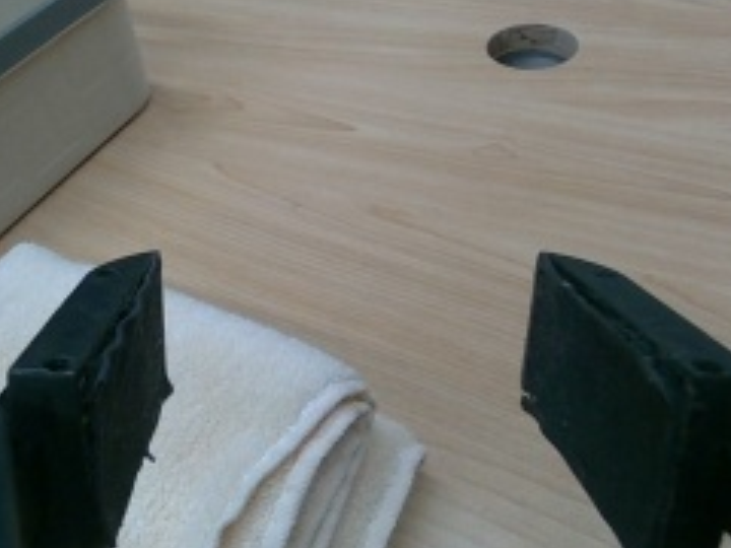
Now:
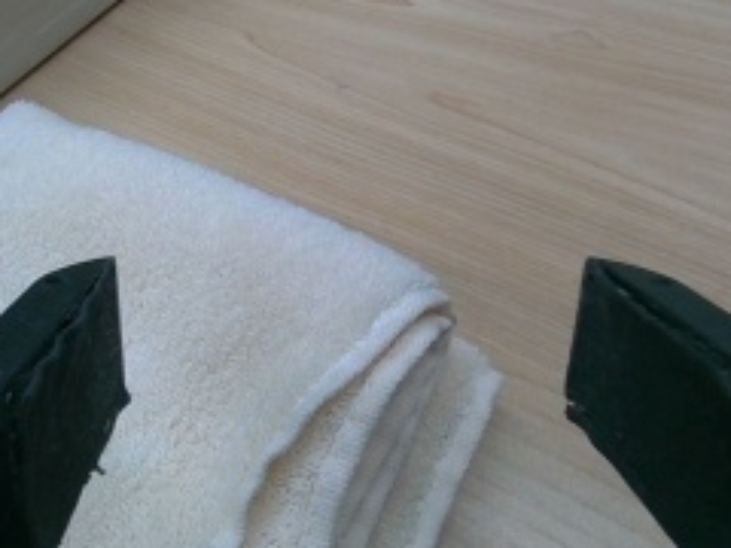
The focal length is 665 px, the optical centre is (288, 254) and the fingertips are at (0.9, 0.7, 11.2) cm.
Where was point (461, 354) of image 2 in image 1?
[391, 432]
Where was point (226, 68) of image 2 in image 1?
[198, 195]
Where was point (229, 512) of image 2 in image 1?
out of view
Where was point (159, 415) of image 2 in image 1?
[139, 498]
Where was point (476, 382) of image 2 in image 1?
[401, 454]
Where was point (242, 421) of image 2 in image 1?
[203, 497]
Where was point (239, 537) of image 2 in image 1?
out of view
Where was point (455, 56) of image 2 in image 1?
[391, 173]
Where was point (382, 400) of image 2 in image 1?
[310, 473]
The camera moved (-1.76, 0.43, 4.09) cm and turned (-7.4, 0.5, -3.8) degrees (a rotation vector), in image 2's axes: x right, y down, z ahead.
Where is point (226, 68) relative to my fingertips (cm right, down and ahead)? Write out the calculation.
Same point in image 1: (198, 195)
Lens distortion: small
Without the rotation = (198, 195) rotated by (7.4, -0.5, 3.8) degrees = (197, 101)
Parallax in y = 101 - 68 = 33 px
Pixels from centre = 101 - 254 = -153 px
Depth = (focal length * move down - pixels from centre * move ahead) / parallax = (665 * 0.43 - (-153) * 4.09) / 33 = (285.95 - (-625.77)) / 33 = 911.72 / 33 = 27.6 cm
Right of the camera = (x - centre x) * depth / focal length = (226 - 288) * 27.6 / 665 = -2.6 cm
Down from the camera = (y - centre y) * depth / focal length = (68 - 254) * 27.6 / 665 = -7.7 cm
From the fingertips = (right, down, depth) - fingertips = (-2.6, -7.7, 27.6) - (0.9, 0.7, 11.2) = (-3.5, -8.4, 16.4) cm
Is that point where the fingertips would close? no
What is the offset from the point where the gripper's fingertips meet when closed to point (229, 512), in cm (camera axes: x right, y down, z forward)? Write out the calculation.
Same point in image 1: out of view, so can't triangulate
Estimated depth ~ 13.0 cm
Right of the camera = (x - centre x) * depth / focal length = (229 - 288) * 13.0 / 665 = -1.2 cm
Down from the camera = (y - centre y) * depth / focal length = (512 - 254) * 13.0 / 665 = 5.0 cm
From the fingertips = (right, down, depth) - fingertips = (-1.2, 5.0, 13.0) - (0.9, 0.7, 11.2) = (-2.1, 4.3, 1.8) cm
Is that point where the fingertips would close? no
